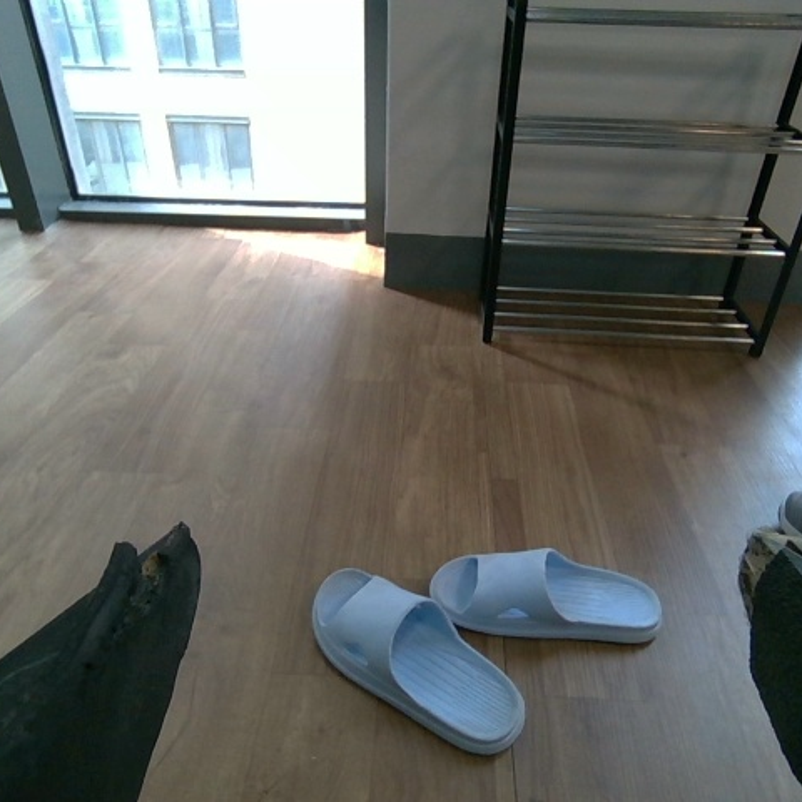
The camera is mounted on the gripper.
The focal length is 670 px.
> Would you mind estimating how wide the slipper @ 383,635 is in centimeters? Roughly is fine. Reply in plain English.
Around 10 centimetres, I'd say.
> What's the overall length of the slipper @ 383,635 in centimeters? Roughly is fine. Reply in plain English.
Looks like 23 centimetres.
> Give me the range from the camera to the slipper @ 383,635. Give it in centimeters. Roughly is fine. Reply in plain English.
Maybe 61 centimetres.
